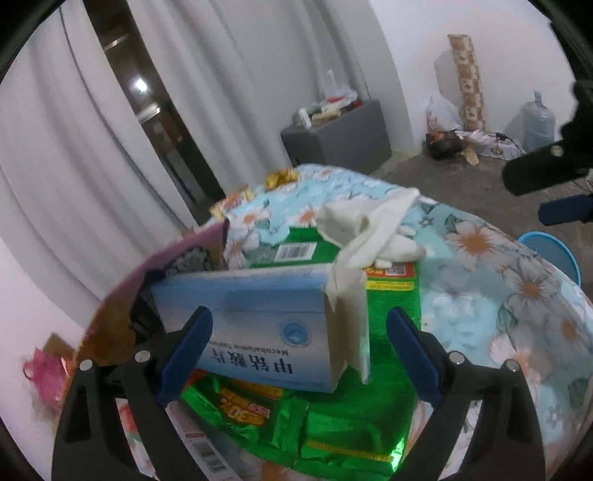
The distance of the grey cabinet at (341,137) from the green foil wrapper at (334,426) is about 114.7 centimetres.
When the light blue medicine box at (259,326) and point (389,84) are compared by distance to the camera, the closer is the light blue medicine box at (259,326).
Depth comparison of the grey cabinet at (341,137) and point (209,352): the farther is the grey cabinet at (341,137).
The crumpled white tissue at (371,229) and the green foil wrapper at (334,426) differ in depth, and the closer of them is the green foil wrapper.
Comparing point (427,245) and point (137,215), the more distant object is point (137,215).
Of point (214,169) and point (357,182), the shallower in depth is point (357,182).
